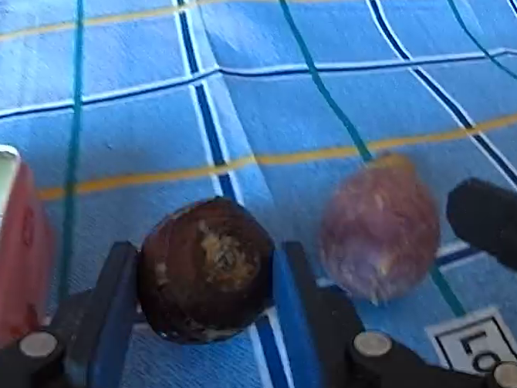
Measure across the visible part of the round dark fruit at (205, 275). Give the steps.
Physical size ≈ 3.8 cm
Edges: (205, 200), (205, 342)
Apparent size = 342 - 200 = 142 px
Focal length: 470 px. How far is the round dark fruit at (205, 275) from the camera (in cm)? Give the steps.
Distance = focal length · physical size / apparent size = 470 · 3.8 / 142 = 12.6 cm
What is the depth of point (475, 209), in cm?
11.4
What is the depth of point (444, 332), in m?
0.154
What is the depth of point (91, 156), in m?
0.253
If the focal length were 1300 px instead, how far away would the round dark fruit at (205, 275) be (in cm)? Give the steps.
Distance = focal length · physical size / apparent size = 1300 · 3.8 / 142 = 34.8 cm
